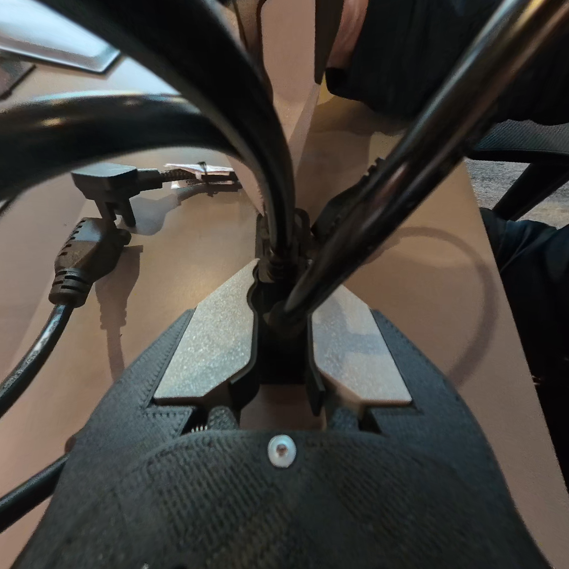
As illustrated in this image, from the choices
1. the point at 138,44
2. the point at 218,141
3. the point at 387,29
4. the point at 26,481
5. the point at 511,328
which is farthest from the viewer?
the point at 387,29

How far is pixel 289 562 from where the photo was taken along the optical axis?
0.037 m

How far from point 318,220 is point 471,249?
12.3cm

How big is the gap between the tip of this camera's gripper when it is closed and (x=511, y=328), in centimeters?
16.2

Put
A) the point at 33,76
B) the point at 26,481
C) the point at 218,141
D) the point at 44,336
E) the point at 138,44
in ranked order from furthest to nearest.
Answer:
1. the point at 33,76
2. the point at 44,336
3. the point at 26,481
4. the point at 218,141
5. the point at 138,44

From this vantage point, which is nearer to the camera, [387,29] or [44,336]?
[44,336]

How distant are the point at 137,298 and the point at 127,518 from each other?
158 millimetres

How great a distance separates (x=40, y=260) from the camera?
18.6 cm

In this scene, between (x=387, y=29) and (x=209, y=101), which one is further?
(x=387, y=29)

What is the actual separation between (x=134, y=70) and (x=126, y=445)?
39.0 centimetres

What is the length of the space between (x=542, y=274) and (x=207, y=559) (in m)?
0.392

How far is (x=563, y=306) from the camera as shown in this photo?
0.783 ft

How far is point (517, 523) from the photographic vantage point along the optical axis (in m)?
0.044

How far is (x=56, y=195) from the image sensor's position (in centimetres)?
21.0

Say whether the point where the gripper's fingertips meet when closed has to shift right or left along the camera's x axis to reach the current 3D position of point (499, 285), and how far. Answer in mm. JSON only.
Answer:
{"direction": "right", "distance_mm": 159}

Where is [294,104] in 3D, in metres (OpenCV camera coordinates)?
(0.005, -0.086, 0.113)

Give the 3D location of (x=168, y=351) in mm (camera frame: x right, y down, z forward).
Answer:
(-37, 22, 76)

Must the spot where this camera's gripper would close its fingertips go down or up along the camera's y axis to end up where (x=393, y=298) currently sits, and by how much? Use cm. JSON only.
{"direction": "down", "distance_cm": 2.5}

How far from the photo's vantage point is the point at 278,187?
2.43 inches

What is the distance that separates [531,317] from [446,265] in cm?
17.3

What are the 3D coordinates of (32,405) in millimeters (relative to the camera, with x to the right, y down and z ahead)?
(-156, 75, 148)

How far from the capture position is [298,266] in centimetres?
10.1

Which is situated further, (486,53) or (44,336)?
(44,336)

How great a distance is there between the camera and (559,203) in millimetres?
1111

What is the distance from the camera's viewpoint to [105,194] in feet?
0.548

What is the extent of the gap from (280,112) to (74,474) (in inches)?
5.69

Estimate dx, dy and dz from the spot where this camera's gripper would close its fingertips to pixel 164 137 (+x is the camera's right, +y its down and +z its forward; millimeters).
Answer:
(-22, -13, -107)
